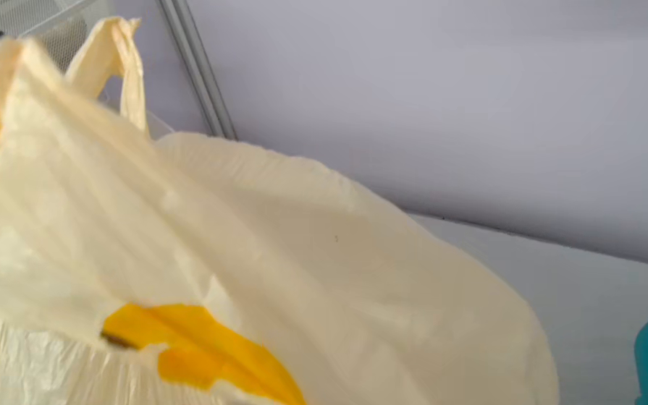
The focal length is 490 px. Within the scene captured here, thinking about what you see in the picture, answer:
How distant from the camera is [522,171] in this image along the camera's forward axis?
1.824ft

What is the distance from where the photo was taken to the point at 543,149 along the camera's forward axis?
1.740ft

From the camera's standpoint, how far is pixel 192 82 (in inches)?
30.62

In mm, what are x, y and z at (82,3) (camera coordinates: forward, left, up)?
(483, 253, 194)

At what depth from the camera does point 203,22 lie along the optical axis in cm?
72.6

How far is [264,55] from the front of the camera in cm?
68.6

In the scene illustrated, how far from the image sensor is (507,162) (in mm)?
560

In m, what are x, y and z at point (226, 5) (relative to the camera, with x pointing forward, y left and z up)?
(0.674, 0.138, 0.252)

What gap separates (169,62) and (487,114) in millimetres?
465

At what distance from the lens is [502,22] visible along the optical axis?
487mm

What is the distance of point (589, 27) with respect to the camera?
1.483 feet

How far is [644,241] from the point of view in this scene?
523 mm

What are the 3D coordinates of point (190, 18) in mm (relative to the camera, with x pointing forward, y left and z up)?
(732, 206, 260)

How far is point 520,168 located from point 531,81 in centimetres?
8.9
